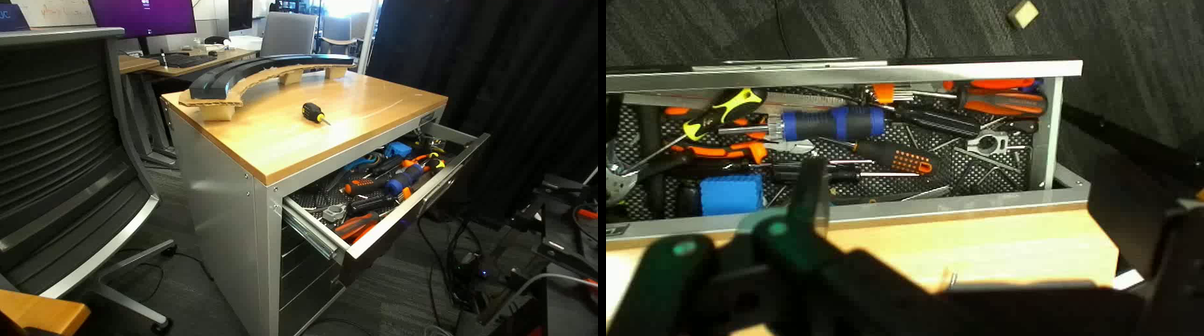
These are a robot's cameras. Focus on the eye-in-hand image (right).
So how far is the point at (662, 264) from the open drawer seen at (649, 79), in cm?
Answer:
approximately 47.1 cm
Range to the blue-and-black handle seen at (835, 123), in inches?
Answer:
approximately 22.5 in
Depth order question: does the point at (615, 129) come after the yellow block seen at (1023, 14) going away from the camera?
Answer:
no
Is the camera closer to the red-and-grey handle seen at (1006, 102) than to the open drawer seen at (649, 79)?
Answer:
no
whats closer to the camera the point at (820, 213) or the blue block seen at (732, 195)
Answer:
the point at (820, 213)
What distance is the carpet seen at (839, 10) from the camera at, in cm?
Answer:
approximately 140.9 cm
